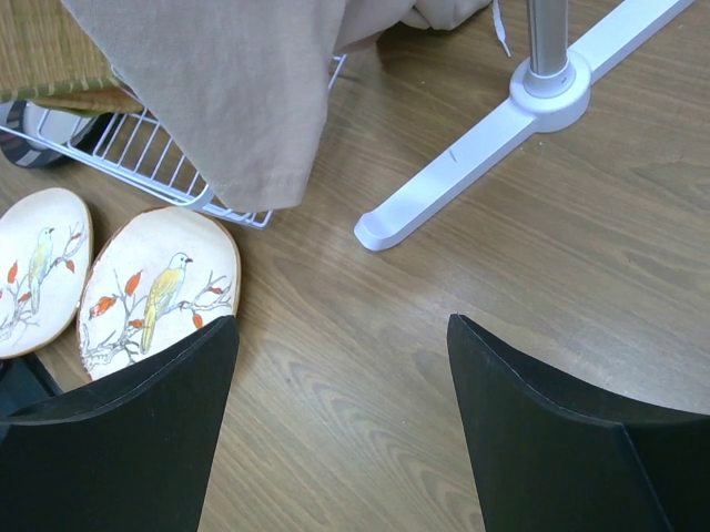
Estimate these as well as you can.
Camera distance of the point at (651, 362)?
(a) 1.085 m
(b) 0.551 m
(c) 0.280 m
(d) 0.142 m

(c) 0.280 m

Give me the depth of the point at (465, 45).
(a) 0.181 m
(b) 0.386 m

(b) 0.386 m

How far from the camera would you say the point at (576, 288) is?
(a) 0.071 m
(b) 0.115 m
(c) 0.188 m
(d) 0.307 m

(d) 0.307 m

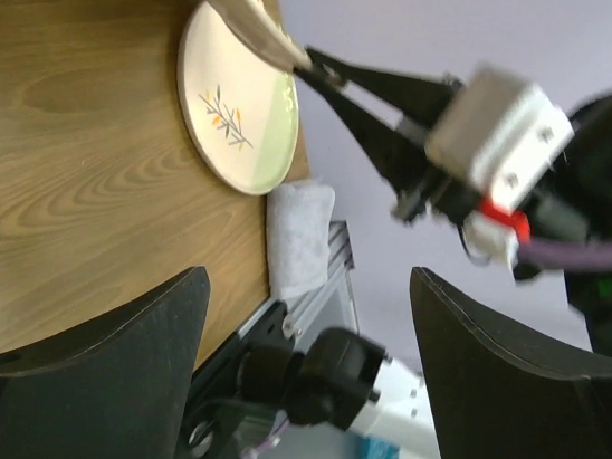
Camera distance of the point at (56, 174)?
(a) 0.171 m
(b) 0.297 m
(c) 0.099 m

(b) 0.297 m

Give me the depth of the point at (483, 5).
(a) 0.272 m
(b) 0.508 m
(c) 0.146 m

(b) 0.508 m

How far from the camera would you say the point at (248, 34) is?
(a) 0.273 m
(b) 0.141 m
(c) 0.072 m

(a) 0.273 m

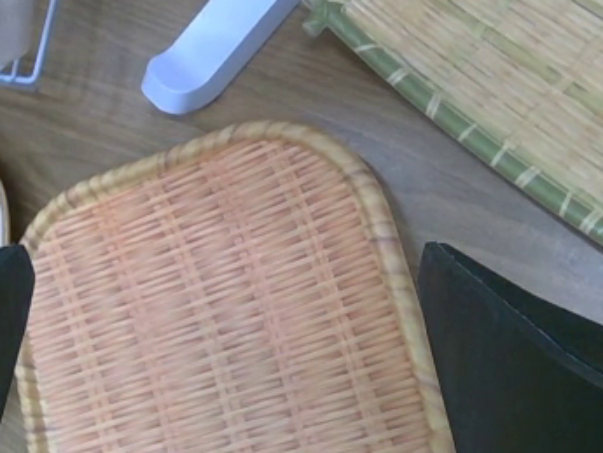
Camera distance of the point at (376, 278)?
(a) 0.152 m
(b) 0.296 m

(b) 0.296 m

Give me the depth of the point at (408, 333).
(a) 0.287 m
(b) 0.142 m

(a) 0.287 m

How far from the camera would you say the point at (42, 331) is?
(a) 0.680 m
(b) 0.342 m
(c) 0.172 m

(b) 0.342 m

